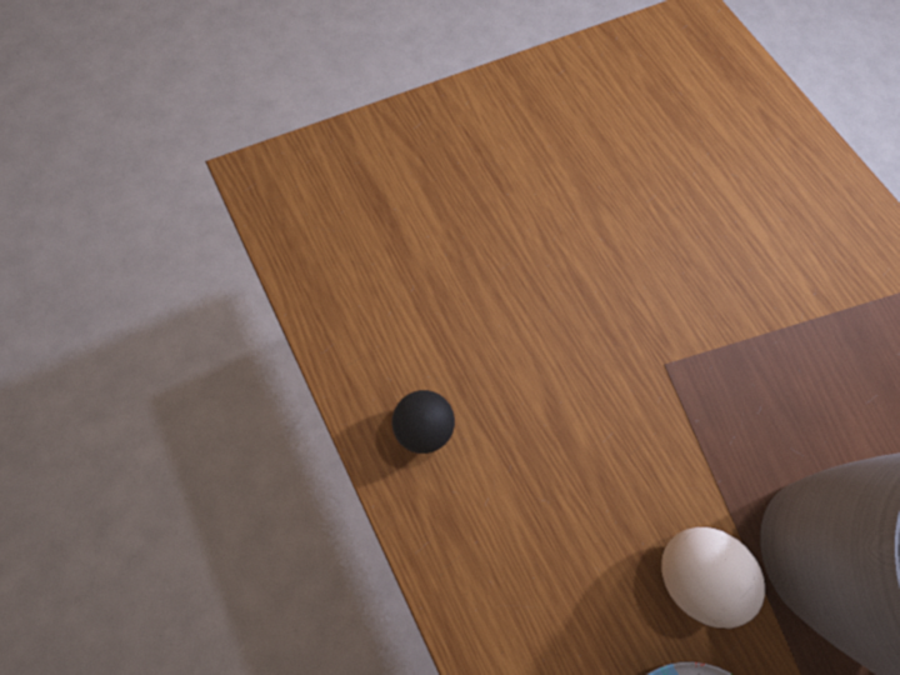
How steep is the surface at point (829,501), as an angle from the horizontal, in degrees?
83
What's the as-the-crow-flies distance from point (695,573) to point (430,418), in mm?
217
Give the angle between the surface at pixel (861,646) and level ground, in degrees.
83
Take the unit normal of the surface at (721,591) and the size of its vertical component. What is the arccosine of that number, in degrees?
24
